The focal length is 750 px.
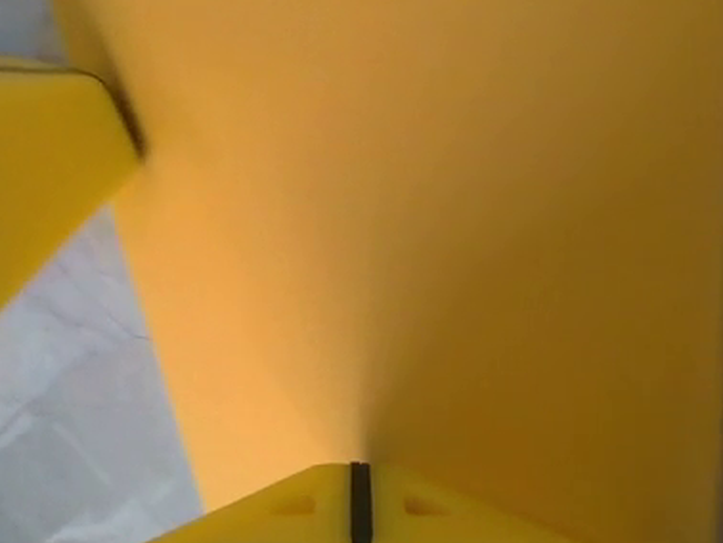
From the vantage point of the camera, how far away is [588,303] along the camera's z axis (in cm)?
6.6

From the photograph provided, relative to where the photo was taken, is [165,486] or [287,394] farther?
[165,486]

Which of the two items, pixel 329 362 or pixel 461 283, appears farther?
pixel 329 362

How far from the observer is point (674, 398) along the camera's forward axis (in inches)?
2.57

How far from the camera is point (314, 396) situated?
102 mm

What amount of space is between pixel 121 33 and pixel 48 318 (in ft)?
0.29

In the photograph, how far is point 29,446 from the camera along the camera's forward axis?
0.23 meters

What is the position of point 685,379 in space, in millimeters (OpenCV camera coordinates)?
(27, 9, 64)

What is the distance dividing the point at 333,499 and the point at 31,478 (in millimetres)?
196

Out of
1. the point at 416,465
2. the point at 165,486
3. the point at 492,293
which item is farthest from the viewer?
the point at 165,486

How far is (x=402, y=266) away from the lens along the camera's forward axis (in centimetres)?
7.9

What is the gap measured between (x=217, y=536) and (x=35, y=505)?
0.21m

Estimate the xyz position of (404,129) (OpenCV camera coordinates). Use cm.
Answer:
(0.4, -1.4, 7.2)

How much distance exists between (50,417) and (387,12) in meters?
0.17

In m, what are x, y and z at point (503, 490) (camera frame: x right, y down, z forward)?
(0.016, 0.024, 0.084)

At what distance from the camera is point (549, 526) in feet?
0.27

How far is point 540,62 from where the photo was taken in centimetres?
6.0

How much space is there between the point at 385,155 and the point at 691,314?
0.105 ft

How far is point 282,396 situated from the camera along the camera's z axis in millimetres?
108

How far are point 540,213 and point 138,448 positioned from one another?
12.2cm

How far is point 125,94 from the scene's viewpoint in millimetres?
104

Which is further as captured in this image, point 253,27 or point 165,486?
point 165,486

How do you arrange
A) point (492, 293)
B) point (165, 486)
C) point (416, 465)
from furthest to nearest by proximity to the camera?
point (165, 486), point (416, 465), point (492, 293)
